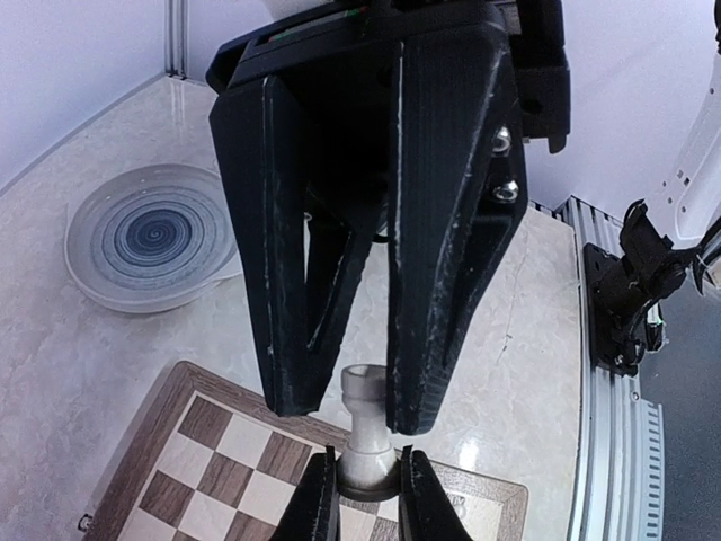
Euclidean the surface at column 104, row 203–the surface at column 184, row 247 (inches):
4.5
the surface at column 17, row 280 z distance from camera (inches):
11.5
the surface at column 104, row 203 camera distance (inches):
14.0
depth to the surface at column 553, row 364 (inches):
14.6
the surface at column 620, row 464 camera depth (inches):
12.1
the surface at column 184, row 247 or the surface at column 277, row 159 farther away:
surface at column 184, row 247
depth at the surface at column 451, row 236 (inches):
2.5
